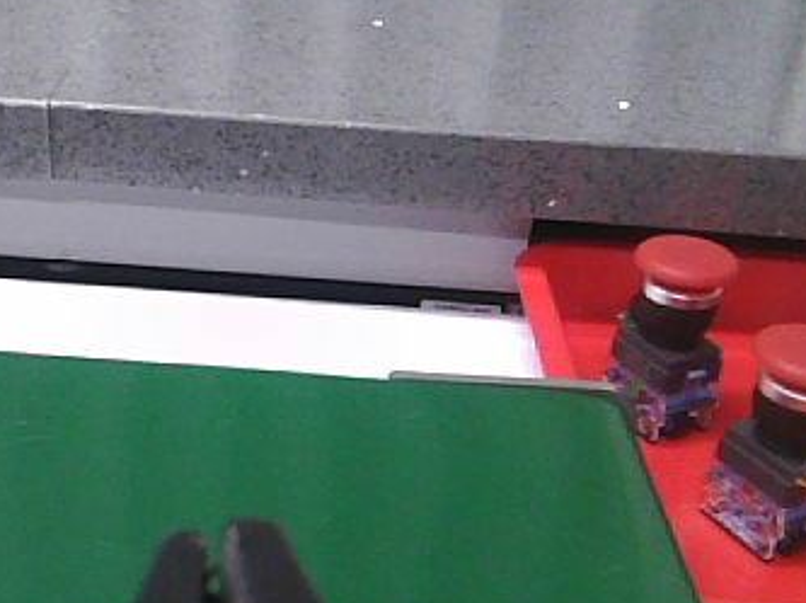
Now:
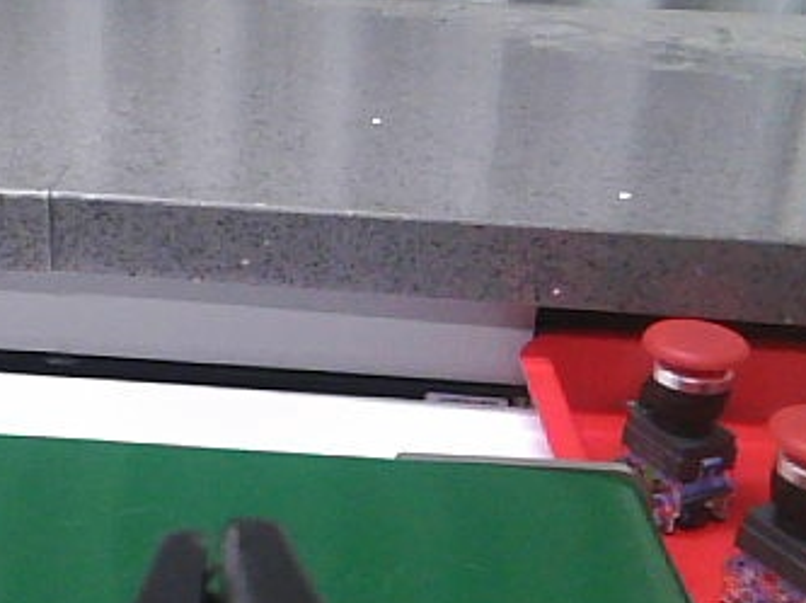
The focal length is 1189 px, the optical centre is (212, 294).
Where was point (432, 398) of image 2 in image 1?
[427, 305]
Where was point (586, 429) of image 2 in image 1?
[577, 338]
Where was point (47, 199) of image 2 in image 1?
[46, 109]
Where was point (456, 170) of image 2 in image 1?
[456, 77]
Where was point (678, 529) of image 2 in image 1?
[663, 438]
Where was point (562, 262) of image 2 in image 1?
[559, 175]
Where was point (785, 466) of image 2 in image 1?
[767, 384]
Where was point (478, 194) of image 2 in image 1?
[477, 104]
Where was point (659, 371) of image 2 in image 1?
[649, 287]
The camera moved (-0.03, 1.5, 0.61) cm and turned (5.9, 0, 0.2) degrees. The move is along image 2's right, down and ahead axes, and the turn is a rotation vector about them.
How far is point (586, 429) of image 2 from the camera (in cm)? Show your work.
Match in image 1: (577, 338)
Lens distortion: small
With the camera's turn undone = (577, 338) rotated by (-5.9, 0, -0.2) degrees = (581, 460)
Parallax in y = 460 - 429 = 31 px
Pixels from centre = 460 - 294 = 166 px
Depth = (focal length * move down - pixels from centre * move ahead) / parallax = (1189 * 1.5 - 166 * 0.61) / 31 = (1783.5 - 101.26) / 31 = 1682.24 / 31 = 54.3 cm
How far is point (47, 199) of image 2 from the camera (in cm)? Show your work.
Match in image 1: (46, 109)
Lens distortion: small
With the camera's turn undone = (46, 109) rotated by (-5.9, 0, -0.2) degrees = (47, 233)
Parallax in y = 233 - 199 = 34 px
Pixels from centre = 233 - 294 = -61 px
Depth = (focal length * move down - pixels from centre * move ahead) / parallax = (1189 * 1.5 - (-61) * 0.61) / 34 = (1783.5 - (-37.21)) / 34 = 1820.71 / 34 = 53.6 cm
